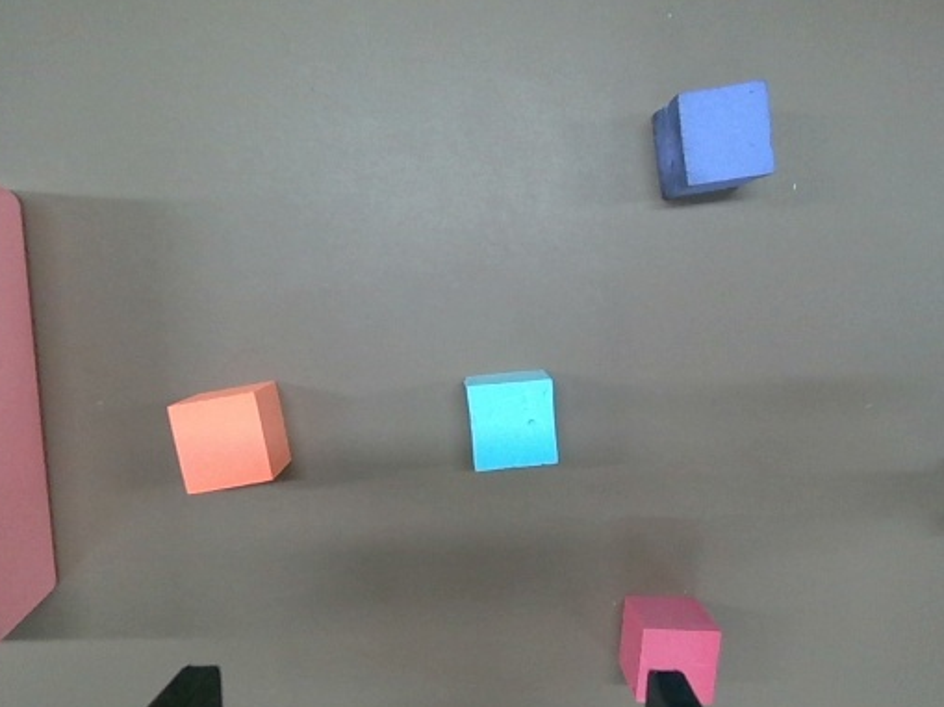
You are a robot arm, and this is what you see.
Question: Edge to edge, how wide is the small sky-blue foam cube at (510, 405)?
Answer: 5.5 cm

